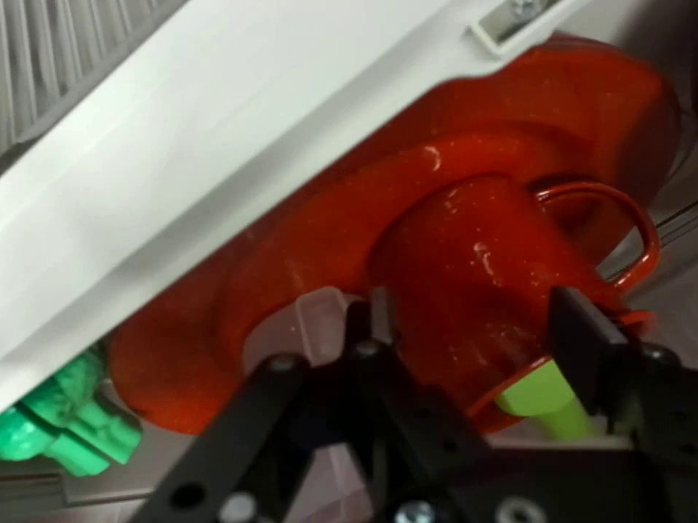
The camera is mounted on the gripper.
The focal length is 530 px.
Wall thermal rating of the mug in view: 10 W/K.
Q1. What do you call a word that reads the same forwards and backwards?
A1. It's called a palindrome.

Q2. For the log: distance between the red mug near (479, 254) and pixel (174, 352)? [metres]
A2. 0.122

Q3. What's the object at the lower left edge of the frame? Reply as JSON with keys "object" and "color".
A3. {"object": "pair of rounded plastic pieces with stubby ends", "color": "green"}

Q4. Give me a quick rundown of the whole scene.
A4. Close-up of some red dishware, including a mug lying tilted, partly covered by a white panel running diagonally across the upper left. There are green items at the lower left and lower right, plus a translucent piece near the middle. Black gripper parts with screws fill the bottom of the view.

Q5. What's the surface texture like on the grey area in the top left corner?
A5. It's ribbed with parallel ridges.

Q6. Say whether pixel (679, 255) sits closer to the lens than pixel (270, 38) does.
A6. No

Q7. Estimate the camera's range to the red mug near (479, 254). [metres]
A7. 0.193

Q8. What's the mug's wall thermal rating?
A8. 10 W/K

